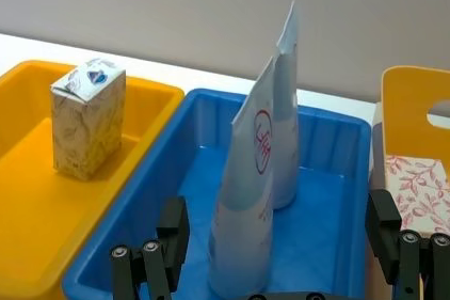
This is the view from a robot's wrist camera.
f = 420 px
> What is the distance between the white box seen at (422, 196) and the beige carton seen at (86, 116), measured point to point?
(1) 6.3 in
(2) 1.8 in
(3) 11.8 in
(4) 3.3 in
(3)
